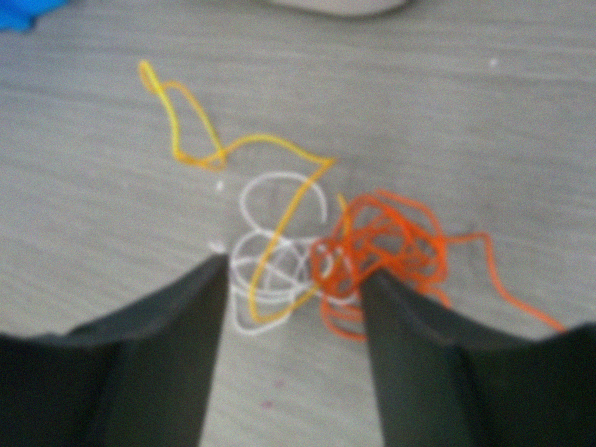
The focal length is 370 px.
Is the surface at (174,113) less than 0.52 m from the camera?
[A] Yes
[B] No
A
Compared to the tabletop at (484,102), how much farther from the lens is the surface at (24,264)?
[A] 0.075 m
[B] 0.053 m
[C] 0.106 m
C
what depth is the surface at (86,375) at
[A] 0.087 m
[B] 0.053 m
B
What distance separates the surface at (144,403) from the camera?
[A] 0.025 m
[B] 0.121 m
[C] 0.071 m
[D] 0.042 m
C
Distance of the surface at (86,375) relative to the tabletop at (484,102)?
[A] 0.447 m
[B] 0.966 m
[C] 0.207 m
C
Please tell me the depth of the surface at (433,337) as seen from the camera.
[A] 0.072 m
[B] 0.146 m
A
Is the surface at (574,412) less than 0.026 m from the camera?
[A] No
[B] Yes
A
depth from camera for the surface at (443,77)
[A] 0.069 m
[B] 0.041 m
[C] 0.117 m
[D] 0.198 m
D
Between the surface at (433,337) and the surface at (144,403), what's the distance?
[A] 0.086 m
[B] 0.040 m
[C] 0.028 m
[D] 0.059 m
D
